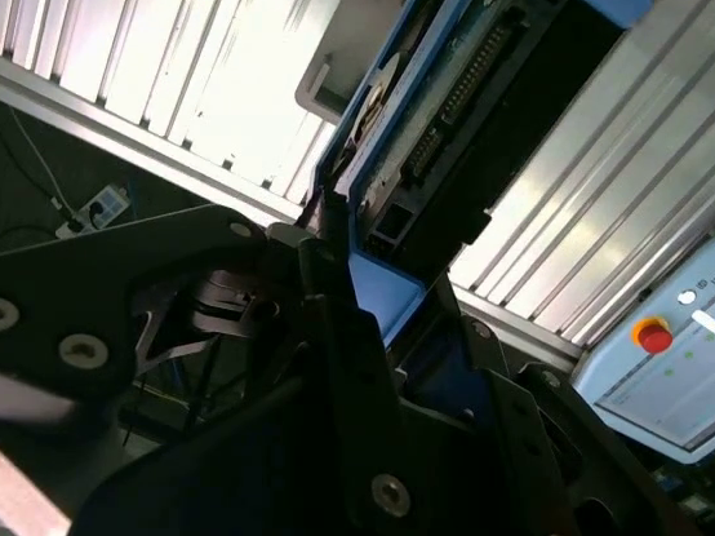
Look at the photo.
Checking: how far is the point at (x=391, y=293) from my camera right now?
12 cm.
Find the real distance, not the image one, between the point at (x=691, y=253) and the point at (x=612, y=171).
12 cm.
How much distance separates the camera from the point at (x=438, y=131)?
11 cm.
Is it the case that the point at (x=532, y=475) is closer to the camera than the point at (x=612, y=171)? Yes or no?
Yes.
